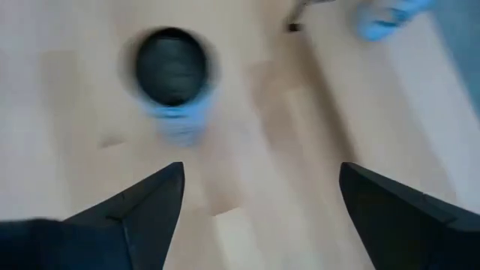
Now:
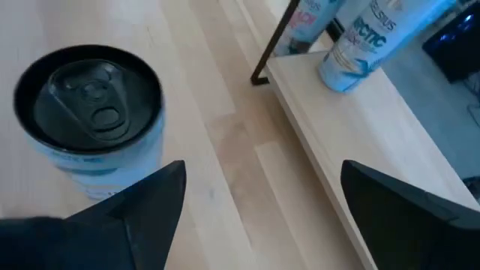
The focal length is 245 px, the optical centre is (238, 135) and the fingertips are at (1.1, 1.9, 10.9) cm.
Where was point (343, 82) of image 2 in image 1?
[377, 31]
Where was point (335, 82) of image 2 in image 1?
[369, 31]
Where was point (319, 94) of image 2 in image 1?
[351, 42]
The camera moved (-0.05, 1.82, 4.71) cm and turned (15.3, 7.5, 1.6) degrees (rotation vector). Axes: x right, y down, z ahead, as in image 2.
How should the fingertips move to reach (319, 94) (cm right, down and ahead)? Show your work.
In image 1: (351, 42)
Lens distortion: small
With the camera's turn undone = (351, 42) rotated by (-15.3, -7.5, -1.6) degrees = (307, 112)
Disparity in y = 112 - 94 = 18 px
Pixels from centre = 112 - 135 = -23 px
Depth = (focal length * move down - pixels from centre * move ahead) / disparity = (245 * 1.82 - (-23) * 4.71) / 18 = (445.9 - (-108.33)) / 18 = 554.23 / 18 = 30.8 cm
Right of the camera = (x - centre x) * depth / focal length = (319 - 238) * 30.8 / 245 = 10.2 cm
Down from the camera = (y - centre y) * depth / focal length = (94 - 135) * 30.8 / 245 = -5.2 cm
From the fingertips = (right, down, depth) - fingertips = (10.2, -5.2, 30.8) - (1.1, 1.9, 10.9) = (9.1, -7.1, 19.9) cm
Between the fingers? no
